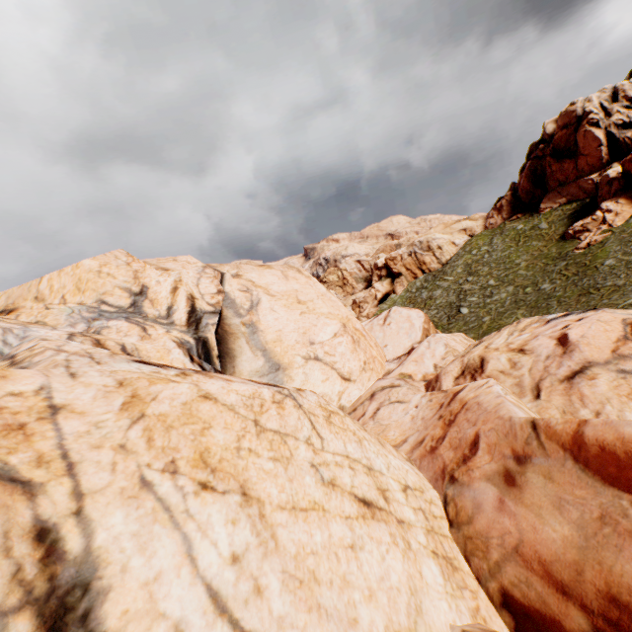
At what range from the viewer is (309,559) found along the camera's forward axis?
4.11 meters

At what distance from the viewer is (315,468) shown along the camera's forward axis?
5.61m

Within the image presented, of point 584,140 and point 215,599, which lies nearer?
point 215,599

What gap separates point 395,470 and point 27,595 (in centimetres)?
613

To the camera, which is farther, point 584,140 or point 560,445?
point 584,140

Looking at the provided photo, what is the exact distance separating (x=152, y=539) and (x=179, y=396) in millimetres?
2268

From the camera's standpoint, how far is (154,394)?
4891 mm

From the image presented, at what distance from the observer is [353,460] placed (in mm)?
6406

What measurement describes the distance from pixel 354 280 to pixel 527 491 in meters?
59.1

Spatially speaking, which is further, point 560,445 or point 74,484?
point 560,445

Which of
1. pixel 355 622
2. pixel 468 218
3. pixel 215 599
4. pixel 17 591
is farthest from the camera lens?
pixel 468 218

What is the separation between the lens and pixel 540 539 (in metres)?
4.92

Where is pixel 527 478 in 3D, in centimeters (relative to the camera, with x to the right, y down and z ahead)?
(376, 288, 561)

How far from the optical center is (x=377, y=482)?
6.29 metres

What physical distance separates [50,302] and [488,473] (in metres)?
11.8

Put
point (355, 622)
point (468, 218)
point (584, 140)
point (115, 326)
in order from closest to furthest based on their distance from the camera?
point (355, 622)
point (115, 326)
point (584, 140)
point (468, 218)

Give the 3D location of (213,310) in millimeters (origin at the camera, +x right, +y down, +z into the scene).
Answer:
(-3581, -190, 11070)

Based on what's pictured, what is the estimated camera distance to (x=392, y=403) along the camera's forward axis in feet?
35.9

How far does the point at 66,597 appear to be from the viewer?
249cm

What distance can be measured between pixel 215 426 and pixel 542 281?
37.1 meters

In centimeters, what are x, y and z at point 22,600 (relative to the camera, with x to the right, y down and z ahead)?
(-212, 206, 228)

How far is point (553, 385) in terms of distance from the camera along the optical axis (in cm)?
801

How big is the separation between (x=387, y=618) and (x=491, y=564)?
246 centimetres
